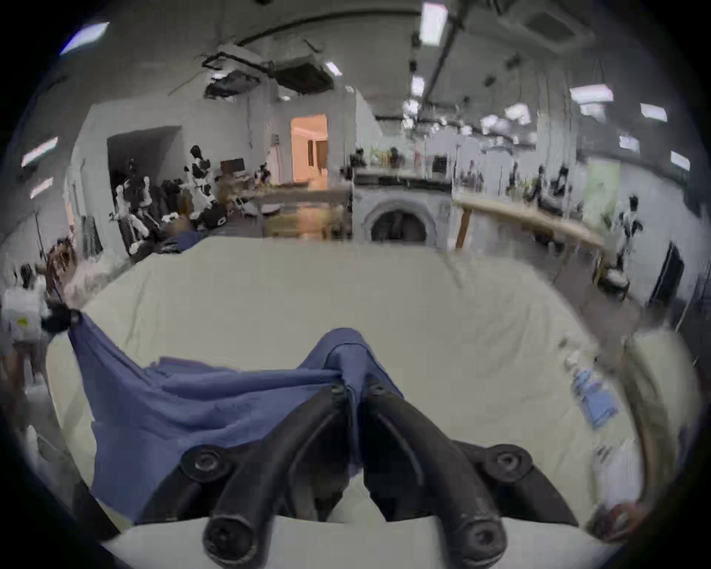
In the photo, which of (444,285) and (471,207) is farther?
(471,207)

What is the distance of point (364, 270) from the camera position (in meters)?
0.730

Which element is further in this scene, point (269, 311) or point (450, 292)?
point (450, 292)

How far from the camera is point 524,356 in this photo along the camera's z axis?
0.402 m

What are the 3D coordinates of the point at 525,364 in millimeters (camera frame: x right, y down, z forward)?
(416, 195, 381)

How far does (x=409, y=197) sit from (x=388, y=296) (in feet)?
2.552

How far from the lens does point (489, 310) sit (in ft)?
1.850

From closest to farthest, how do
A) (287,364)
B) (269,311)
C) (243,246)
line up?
(287,364) < (269,311) < (243,246)

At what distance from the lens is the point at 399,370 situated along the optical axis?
0.387 m

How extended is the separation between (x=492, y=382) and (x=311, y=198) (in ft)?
4.841

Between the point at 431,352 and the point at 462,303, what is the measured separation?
24.5 centimetres

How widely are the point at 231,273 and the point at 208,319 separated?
243mm

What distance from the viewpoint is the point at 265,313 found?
19.78 inches

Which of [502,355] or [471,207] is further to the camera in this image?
[471,207]

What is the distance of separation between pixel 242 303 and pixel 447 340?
1.759 ft

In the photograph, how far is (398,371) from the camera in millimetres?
386

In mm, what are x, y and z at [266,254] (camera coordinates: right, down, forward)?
(-364, -124, 807)

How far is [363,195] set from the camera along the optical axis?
121.4 cm

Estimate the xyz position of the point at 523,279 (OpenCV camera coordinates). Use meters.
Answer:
(0.764, -0.023, 0.759)

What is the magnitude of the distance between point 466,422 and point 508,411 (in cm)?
10.4

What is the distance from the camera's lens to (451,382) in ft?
1.186

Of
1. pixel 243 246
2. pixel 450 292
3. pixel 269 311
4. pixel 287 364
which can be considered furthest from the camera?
pixel 243 246

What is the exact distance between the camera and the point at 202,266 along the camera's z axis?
68.9 centimetres
